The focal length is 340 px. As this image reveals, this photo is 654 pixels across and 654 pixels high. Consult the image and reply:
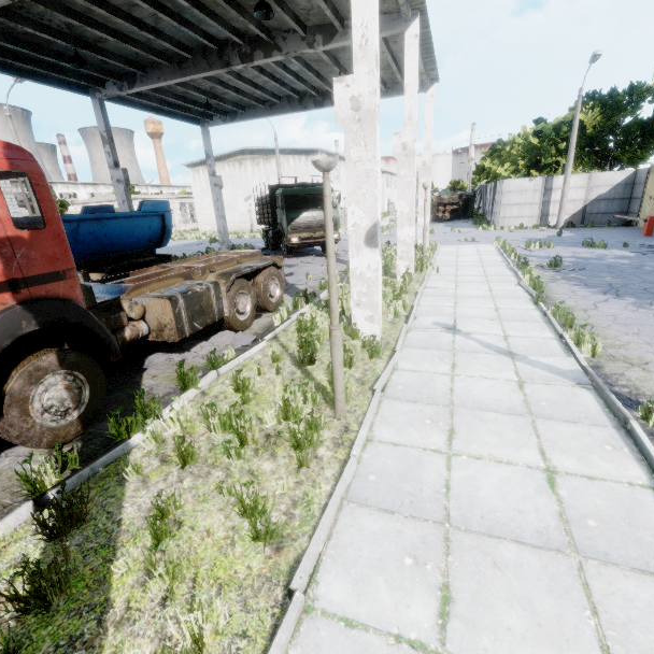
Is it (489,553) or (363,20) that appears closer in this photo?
(489,553)

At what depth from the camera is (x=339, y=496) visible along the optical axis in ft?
11.0

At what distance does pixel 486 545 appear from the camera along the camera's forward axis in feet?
9.61

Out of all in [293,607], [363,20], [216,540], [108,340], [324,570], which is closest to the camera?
[293,607]

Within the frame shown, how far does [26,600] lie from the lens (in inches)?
98.9

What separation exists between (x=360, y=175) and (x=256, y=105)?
16675mm

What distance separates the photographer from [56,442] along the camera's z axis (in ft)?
13.5

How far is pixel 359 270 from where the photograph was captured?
7.01 meters

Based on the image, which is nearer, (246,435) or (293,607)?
(293,607)

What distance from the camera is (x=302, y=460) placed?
393 centimetres

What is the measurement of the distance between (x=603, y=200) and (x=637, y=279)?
19250 millimetres

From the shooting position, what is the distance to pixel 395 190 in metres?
77.6

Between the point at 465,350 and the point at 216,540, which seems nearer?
the point at 216,540

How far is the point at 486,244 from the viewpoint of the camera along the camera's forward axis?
20.0 meters

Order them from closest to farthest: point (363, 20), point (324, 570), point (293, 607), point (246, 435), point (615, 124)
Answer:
point (293, 607), point (324, 570), point (246, 435), point (363, 20), point (615, 124)

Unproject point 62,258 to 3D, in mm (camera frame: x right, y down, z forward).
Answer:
(-3359, -867, 4411)

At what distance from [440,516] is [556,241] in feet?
69.8

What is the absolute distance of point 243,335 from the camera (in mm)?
8034

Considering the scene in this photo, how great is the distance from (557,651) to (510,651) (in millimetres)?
301

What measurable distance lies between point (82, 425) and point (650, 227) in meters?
26.4

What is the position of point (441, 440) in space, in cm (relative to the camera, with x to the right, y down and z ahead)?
(141, 140, 423)

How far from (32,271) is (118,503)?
2859 millimetres

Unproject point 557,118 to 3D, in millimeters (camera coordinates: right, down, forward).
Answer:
(18623, -16789, 27613)
